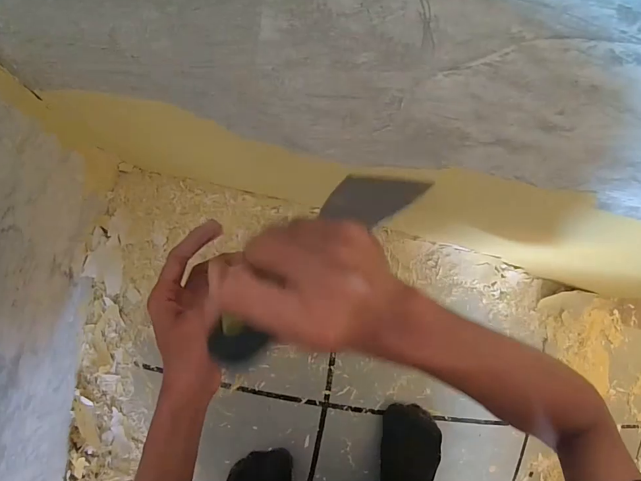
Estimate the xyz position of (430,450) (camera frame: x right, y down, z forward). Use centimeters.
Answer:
(16.6, 30.6, 52.6)

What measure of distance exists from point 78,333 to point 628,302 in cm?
95.7

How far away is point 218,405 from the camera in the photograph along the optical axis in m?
0.533

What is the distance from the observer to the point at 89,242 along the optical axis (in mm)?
489

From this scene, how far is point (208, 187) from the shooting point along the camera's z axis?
21.51 inches

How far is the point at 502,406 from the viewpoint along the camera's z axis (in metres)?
0.283

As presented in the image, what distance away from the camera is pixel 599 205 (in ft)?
0.865

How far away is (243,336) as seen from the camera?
18.5cm

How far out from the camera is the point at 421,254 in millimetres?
577

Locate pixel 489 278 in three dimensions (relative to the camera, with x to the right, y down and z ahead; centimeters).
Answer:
(25.8, 5.3, 58.1)

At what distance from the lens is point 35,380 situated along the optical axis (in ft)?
1.220

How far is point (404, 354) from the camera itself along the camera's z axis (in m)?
0.258

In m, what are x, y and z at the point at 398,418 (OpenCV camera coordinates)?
(0.112, 0.251, 0.531)
